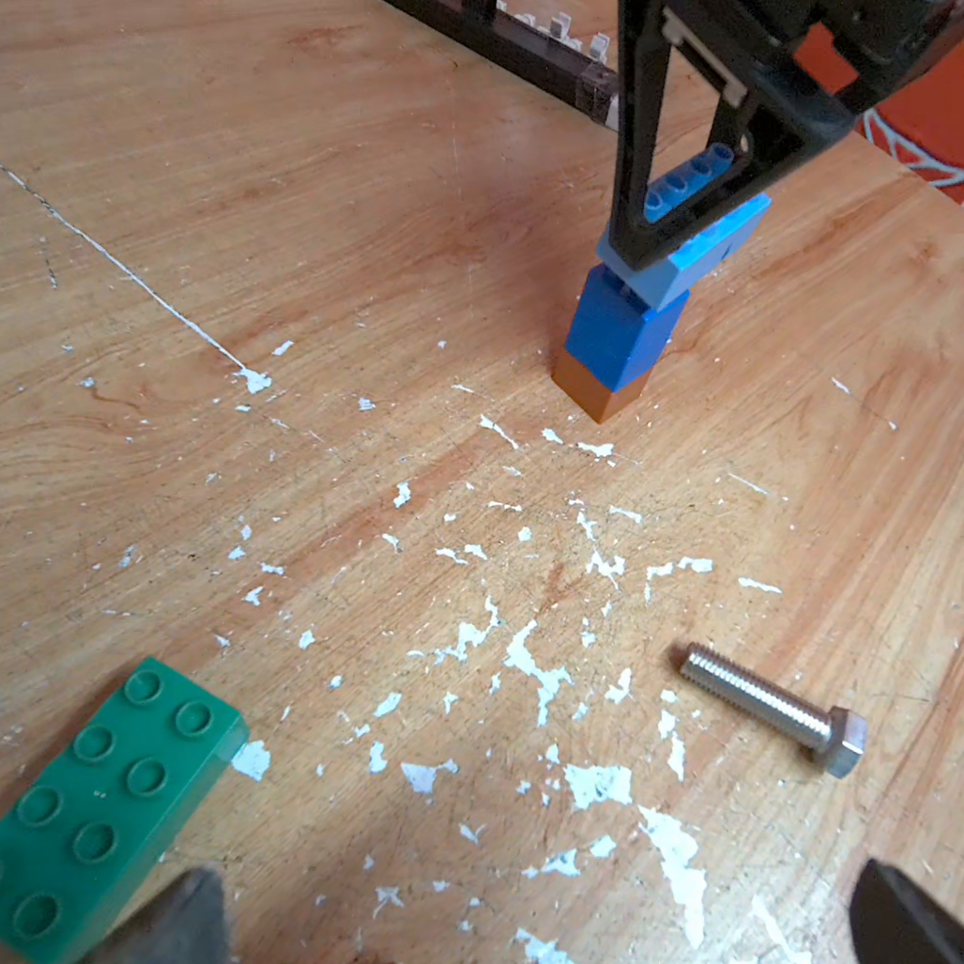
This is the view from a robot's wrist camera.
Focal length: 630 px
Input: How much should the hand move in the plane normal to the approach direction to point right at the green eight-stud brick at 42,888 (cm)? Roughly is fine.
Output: Move 11cm left and 5cm down.
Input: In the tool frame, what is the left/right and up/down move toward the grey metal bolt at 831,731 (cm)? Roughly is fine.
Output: It's 10cm right and 7cm down.
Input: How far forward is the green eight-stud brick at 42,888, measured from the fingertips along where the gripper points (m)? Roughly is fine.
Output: It's 0.04m.
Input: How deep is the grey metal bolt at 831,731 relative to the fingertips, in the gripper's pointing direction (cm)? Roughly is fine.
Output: 11cm in the pointing direction.
